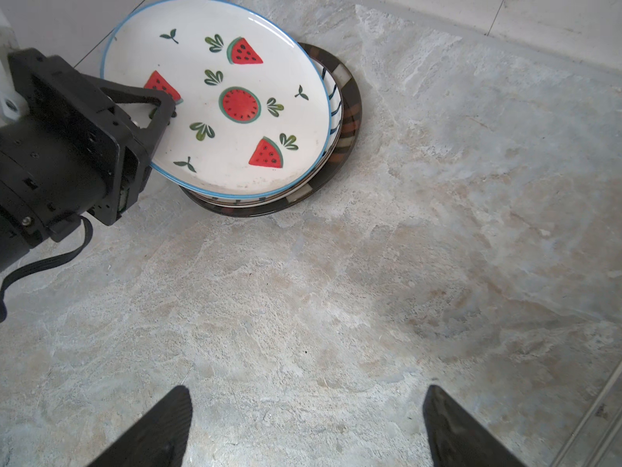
Q1. Compute the depth of the spot at pixel (542, 225) in camera coordinates. Use a full sentence.
A1. Along the camera's viewing axis, the spot at pixel (542, 225) is 24.2 cm out.

Q2. If you measured from the camera, would the spot at pixel (568, 271) or the spot at pixel (214, 54) be closer? Use a full sentence.
A2. Depth-wise, of the spot at pixel (568, 271) and the spot at pixel (214, 54), the nearer is the spot at pixel (568, 271).

Q3. The spot at pixel (377, 330) is how far from the camera? Use a full sentence.
A3. Judging by eye, the spot at pixel (377, 330) is 22.7 cm from the camera.

Q4. Which of the two, the spot at pixel (335, 377) or the spot at pixel (247, 226), is further from the camera? Use a full sentence.
A4. Of the spot at pixel (335, 377) and the spot at pixel (247, 226), the one with the larger depth is the spot at pixel (247, 226).

